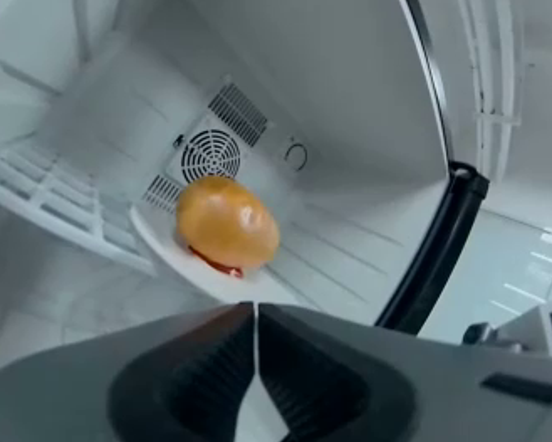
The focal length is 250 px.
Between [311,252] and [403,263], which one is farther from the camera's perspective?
[311,252]

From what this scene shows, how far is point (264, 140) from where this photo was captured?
346 millimetres

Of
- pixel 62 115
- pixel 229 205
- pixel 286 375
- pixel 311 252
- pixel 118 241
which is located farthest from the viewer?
pixel 311 252

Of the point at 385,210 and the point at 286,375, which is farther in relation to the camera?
the point at 385,210

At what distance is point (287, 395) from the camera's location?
0.099 m

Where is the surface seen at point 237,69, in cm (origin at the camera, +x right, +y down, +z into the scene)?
(-4.7, -18.8, 27.9)

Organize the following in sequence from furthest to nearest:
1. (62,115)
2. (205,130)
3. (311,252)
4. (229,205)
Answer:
(311,252)
(205,130)
(62,115)
(229,205)

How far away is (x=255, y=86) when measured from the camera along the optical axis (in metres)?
0.304

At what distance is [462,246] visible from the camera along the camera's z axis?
291 mm

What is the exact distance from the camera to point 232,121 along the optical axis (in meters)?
0.305

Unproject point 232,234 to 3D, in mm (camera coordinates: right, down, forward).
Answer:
(-27, 9, 157)

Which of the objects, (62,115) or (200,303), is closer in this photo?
(62,115)

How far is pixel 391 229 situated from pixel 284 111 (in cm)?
22.1

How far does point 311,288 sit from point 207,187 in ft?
0.794

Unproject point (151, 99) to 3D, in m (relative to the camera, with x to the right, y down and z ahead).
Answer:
(-0.134, -0.128, 0.235)

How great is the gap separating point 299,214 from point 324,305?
0.149 m

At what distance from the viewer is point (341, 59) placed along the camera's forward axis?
208mm

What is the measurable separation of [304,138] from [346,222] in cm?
14.7

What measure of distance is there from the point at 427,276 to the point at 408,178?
0.129 m

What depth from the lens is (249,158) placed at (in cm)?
34.1

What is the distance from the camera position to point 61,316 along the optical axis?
0.229 m

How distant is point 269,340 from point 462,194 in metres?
0.323

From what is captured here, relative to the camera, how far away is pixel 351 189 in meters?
0.376
